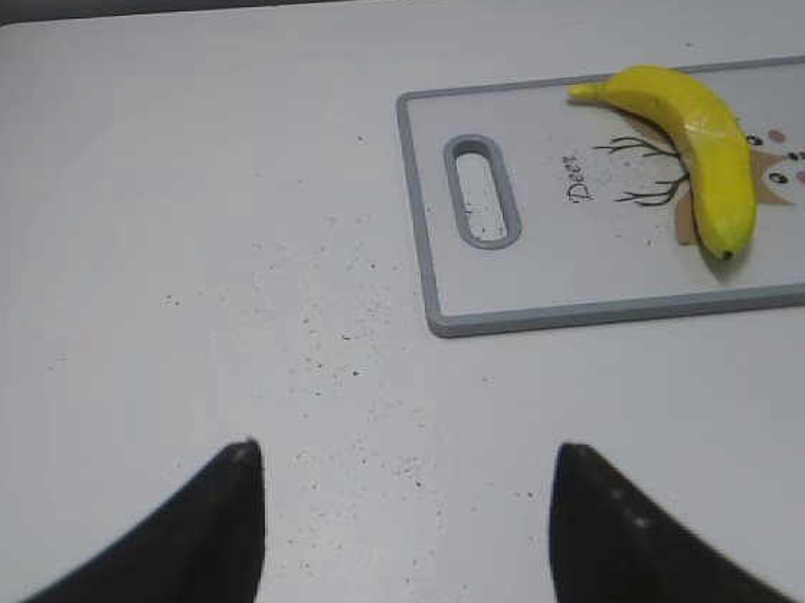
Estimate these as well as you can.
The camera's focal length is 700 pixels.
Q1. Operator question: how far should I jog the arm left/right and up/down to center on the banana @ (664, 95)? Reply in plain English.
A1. The in-plane displacement between the gripper axis and the banana amounts to 17.6 centimetres to the right and 3.9 centimetres up.

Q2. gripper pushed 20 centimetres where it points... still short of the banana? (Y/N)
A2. Y

